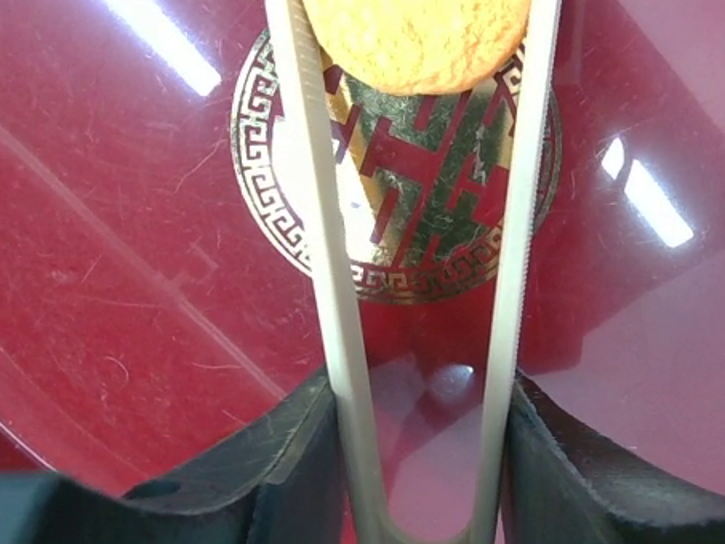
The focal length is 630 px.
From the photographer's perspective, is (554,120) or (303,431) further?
(554,120)

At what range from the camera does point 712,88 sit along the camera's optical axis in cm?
11.9

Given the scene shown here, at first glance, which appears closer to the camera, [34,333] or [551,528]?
[551,528]

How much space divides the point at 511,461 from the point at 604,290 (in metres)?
0.05

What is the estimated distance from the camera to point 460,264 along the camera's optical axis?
14.1 cm

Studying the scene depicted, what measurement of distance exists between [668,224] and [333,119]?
2.94 inches

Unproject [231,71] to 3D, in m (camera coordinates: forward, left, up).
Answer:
(0.138, 0.027, 0.042)

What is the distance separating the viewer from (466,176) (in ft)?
0.44

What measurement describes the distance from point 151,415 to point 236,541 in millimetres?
127

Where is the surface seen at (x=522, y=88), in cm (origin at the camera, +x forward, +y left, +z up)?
(10.7, -2.8, 3.1)

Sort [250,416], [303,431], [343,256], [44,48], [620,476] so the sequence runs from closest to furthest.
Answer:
[620,476] < [303,431] < [343,256] < [44,48] < [250,416]

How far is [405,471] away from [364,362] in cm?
5.8

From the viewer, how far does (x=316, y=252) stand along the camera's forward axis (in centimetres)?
11.9

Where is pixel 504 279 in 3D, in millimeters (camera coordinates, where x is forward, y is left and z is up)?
(108, -25, -1)

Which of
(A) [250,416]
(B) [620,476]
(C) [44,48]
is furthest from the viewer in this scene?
(A) [250,416]

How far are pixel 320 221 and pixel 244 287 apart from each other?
0.04m

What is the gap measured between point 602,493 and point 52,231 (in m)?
0.14

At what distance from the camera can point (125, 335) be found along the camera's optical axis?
16.7 centimetres

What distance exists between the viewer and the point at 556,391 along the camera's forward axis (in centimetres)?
14.9

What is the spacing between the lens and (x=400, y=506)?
0.561ft

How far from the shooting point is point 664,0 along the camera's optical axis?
115 mm

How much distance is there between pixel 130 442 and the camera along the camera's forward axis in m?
0.18
